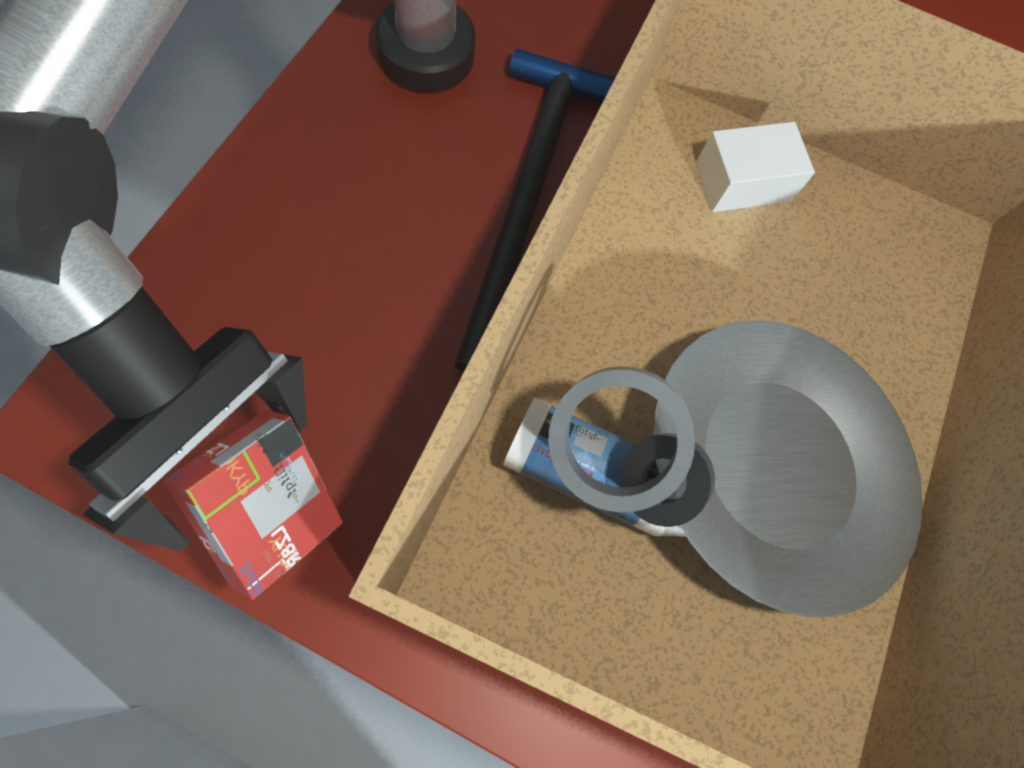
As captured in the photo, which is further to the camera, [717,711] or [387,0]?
[387,0]

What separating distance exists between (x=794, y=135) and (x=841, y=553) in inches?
15.25

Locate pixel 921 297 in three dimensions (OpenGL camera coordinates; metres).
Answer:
(0.395, 0.083, -0.709)

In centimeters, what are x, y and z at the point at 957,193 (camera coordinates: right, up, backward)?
(44.3, 18.9, -73.1)

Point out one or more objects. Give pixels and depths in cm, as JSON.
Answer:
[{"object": "hammer", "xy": [528, 179], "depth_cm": 68.4}]

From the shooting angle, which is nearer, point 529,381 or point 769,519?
point 769,519

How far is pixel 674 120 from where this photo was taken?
0.750 metres

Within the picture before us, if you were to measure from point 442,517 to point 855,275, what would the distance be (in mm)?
457

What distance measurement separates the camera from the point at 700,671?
576 mm

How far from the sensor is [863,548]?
582 mm

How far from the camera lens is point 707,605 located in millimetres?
593

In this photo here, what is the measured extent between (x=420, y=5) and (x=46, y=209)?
0.450 metres

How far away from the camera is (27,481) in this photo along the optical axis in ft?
1.895

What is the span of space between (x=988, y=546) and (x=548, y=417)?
0.332 meters

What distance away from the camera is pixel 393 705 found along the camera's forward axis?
1.367 meters

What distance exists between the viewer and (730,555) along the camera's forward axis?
0.544 meters

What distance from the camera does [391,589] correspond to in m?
0.511

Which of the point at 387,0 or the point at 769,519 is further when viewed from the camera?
the point at 387,0
